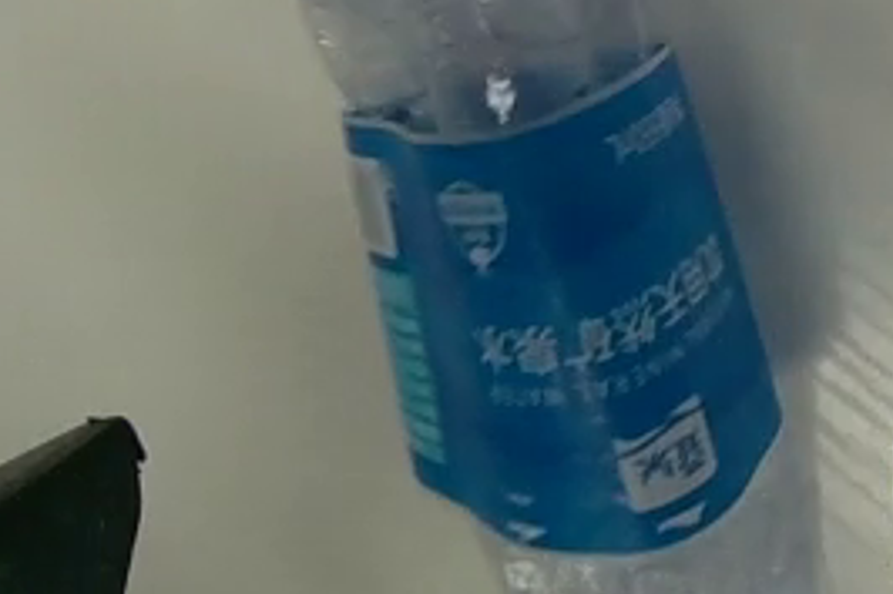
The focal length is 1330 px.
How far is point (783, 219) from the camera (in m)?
0.221
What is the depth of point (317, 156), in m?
0.250
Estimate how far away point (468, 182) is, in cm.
17.7
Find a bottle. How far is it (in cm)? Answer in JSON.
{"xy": [582, 384], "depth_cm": 17.9}
